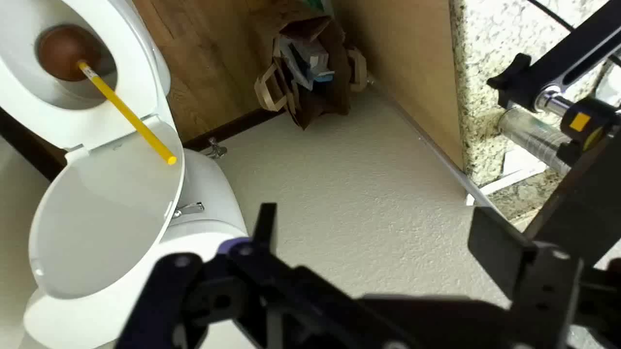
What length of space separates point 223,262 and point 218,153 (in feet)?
3.922

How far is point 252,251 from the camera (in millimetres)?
114

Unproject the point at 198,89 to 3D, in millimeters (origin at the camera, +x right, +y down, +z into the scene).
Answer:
(-401, -310, 1276)

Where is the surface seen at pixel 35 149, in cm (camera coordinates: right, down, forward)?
(-98.3, -9.8, 127.7)

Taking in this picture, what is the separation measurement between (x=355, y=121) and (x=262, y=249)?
102.2 cm

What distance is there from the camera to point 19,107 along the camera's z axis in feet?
2.698

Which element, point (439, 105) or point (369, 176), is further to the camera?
point (369, 176)

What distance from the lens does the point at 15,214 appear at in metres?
1.091

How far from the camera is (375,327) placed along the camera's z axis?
0.242 feet

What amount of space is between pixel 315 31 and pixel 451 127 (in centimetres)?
48.6

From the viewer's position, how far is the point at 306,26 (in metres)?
0.981

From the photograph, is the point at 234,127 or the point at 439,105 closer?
the point at 439,105

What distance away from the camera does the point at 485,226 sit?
14.8 cm

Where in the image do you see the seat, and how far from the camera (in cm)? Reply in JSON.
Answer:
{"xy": [138, 72], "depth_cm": 84.6}

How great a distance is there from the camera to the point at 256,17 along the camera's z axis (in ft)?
3.573

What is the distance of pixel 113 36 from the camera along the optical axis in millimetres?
786

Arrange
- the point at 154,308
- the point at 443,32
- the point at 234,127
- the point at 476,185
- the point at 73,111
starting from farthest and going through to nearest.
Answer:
1. the point at 234,127
2. the point at 73,111
3. the point at 476,185
4. the point at 443,32
5. the point at 154,308

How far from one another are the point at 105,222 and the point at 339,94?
71.2cm
